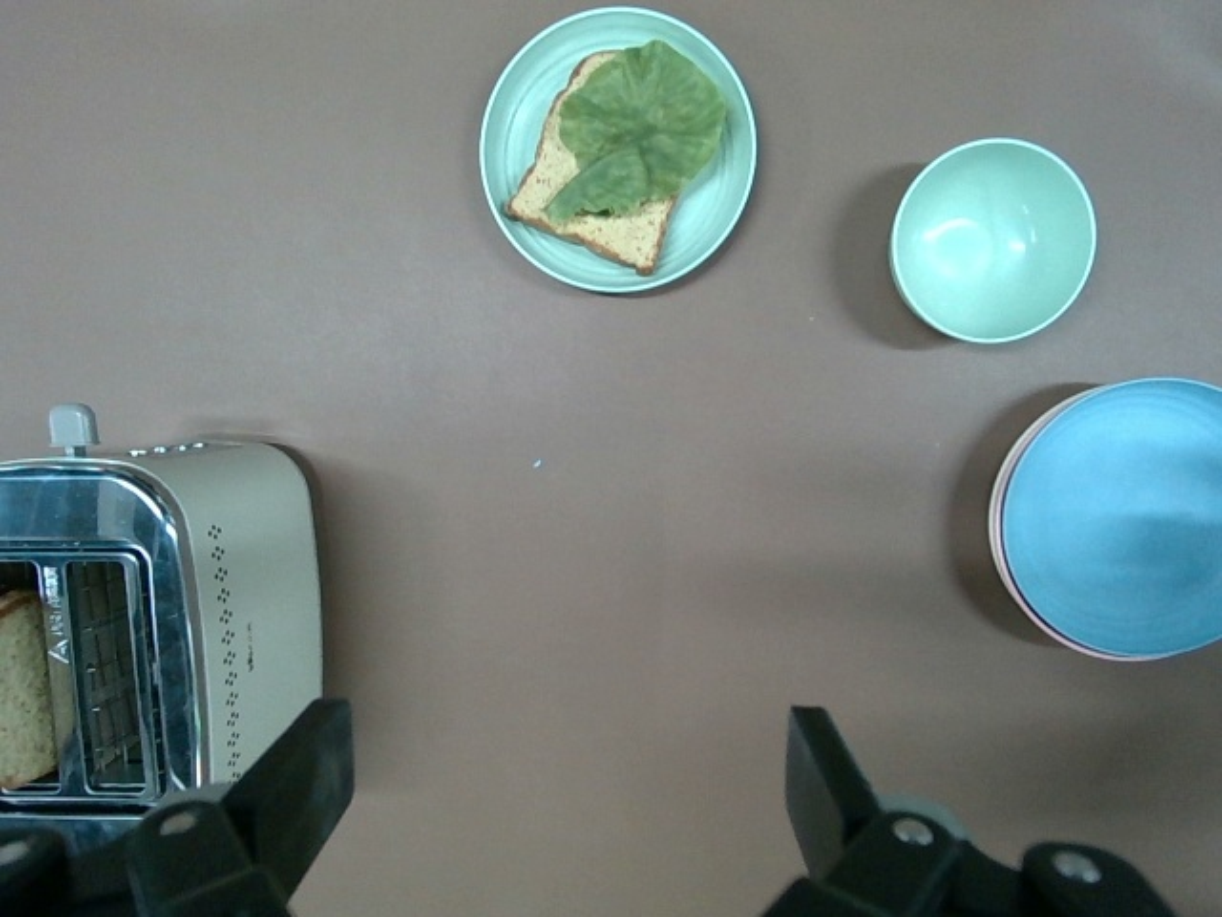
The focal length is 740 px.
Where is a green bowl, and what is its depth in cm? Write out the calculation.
Pixel: (995, 220)
Edges: (906, 197), (1084, 285)
Size in pixels = sqrt((1084 - 906)^2 + (285 - 197)^2) = 199 px
Physical size ≈ 13.3 cm
Depth = focal length * physical size / size in pixels = 740 * 13.3 / 199 = 49.5 cm
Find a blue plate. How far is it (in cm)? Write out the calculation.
Pixel: (537, 75)
Edges: (480, 149), (755, 149)
Size in pixels = 755 - 480 = 275 px
Physical size ≈ 20.0 cm
Depth = focal length * physical size / size in pixels = 740 * 20.0 / 275 = 53.8 cm
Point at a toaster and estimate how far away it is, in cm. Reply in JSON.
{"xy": [167, 558], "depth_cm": 41.5}
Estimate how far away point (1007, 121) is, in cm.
53.8
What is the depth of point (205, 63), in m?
0.562
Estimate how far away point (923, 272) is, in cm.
53.8
